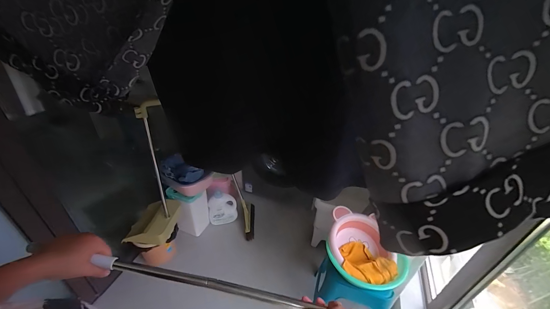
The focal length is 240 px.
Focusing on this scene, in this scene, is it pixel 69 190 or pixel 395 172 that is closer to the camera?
pixel 395 172

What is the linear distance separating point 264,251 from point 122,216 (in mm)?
894

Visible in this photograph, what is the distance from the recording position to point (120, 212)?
1.460 metres

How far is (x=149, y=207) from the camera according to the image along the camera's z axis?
1447 millimetres

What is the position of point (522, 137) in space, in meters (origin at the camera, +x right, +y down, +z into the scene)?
(0.075, -0.005, 0.074)

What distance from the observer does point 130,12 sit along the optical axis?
13.0 cm

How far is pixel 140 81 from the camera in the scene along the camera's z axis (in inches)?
57.48

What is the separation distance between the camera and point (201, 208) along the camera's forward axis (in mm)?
1495

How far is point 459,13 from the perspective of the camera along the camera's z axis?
63mm

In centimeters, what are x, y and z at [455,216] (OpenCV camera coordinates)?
(5.6, 1.9, 7.5)

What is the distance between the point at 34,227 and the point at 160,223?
1.586 feet

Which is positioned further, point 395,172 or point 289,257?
point 289,257

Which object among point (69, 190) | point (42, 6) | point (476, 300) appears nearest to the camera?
point (42, 6)

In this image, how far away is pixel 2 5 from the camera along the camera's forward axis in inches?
5.38

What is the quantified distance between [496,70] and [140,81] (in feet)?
5.543

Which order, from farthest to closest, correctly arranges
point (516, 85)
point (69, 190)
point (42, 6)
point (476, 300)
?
point (69, 190) > point (476, 300) > point (42, 6) > point (516, 85)

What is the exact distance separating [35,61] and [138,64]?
5.9cm

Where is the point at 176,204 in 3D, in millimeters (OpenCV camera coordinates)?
(-576, 289, 1416)

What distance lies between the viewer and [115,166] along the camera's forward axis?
1.442 metres

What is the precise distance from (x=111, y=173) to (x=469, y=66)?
172.5cm

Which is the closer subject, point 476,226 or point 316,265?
point 476,226

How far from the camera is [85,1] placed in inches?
5.13

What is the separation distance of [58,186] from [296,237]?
4.842 ft
